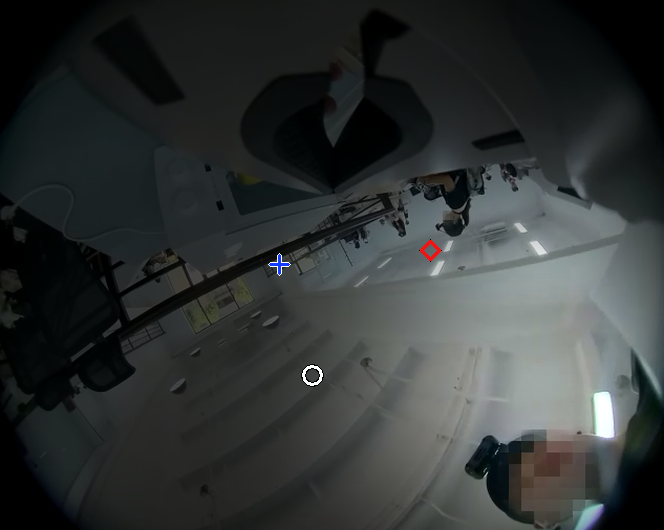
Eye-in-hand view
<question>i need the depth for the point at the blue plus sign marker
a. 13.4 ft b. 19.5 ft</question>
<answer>b. 19.5 ft</answer>
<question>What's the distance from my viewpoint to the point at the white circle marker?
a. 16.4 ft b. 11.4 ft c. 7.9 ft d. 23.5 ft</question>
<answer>b. 11.4 ft</answer>
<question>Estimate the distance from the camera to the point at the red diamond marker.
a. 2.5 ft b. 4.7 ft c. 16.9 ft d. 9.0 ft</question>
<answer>c. 16.9 ft</answer>
